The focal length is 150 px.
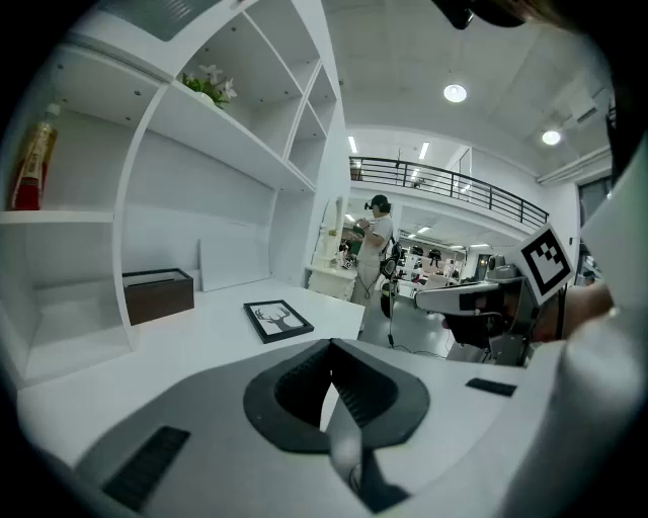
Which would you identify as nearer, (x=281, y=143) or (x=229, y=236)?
(x=281, y=143)

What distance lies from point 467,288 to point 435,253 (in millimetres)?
4547

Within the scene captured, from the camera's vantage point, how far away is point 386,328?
230.7 cm

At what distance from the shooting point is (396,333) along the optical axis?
7.169ft

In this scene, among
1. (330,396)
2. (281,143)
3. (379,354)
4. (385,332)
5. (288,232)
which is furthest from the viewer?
(385,332)

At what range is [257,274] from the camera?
0.767 m

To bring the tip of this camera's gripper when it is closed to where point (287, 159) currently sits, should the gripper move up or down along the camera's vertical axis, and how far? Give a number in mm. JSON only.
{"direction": "up", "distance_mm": 423}

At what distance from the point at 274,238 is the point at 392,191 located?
12.764ft

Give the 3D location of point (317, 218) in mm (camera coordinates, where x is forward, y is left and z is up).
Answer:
(1446, 95, 429)

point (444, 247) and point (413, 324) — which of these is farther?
point (444, 247)

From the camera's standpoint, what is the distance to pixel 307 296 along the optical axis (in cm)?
70.5

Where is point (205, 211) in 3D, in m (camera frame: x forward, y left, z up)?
(0.471, 0.460, 0.190)

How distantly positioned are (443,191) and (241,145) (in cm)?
494.9

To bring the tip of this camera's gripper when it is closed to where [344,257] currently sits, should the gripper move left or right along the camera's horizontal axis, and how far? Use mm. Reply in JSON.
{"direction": "right", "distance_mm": 176}

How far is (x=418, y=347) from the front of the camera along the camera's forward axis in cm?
184.4

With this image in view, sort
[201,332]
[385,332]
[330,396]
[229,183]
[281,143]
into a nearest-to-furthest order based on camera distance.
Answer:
[330,396], [201,332], [281,143], [229,183], [385,332]

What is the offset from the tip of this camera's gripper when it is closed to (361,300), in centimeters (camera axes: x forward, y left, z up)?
(161.2, -39.6, -39.9)

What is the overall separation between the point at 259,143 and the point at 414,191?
4.280 metres

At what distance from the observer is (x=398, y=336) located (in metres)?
2.105

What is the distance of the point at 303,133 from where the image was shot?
0.667 metres

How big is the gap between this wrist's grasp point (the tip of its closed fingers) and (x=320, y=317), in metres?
0.455

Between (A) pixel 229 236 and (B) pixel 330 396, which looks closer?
(B) pixel 330 396

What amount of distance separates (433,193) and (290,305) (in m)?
4.488

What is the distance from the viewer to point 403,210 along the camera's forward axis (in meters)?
3.915

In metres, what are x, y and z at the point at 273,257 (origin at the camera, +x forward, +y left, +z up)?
(0.850, 0.306, 0.027)

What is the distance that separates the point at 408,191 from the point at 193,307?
4527 mm

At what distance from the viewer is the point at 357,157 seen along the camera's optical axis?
3957 mm
